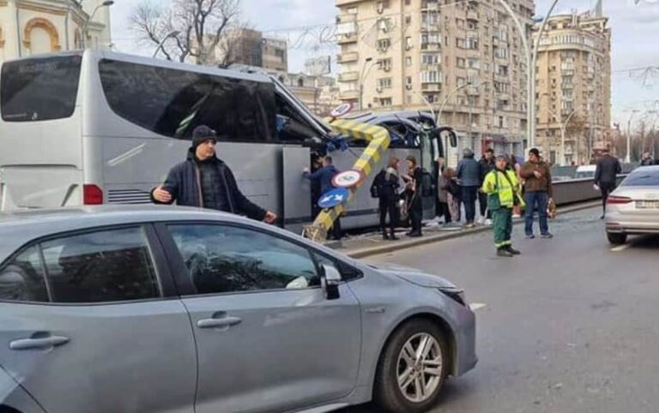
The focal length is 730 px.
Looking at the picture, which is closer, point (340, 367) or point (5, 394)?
point (5, 394)

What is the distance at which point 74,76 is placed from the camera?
1023 cm

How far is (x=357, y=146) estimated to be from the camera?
15.3 metres

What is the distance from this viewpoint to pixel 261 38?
190ft

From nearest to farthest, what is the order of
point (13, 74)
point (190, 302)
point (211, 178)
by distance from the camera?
1. point (190, 302)
2. point (211, 178)
3. point (13, 74)

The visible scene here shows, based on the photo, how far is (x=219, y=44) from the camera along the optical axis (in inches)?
2052

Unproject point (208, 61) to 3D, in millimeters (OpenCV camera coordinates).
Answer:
(-8163, -9778, 48812)

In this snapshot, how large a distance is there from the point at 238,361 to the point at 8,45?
3772 centimetres

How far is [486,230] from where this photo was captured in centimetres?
1617

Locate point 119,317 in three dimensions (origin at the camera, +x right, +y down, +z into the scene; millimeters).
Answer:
(-995, 527, 3443)

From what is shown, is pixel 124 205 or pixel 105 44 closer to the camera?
pixel 124 205

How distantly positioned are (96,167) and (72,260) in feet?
22.8

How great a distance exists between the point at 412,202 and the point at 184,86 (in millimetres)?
5461

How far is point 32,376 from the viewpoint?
3.14m

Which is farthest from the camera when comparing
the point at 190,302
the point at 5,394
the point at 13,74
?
the point at 13,74

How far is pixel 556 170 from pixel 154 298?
54758mm

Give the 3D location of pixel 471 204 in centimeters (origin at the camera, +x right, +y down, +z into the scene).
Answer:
(323, -5, 1653)

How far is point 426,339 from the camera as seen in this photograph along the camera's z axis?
4.74 meters

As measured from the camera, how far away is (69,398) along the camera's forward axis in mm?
3254

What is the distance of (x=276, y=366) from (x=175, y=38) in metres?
46.2

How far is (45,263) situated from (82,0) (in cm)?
4513

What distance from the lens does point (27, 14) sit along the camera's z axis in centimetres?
3775

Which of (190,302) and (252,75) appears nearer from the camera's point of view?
(190,302)
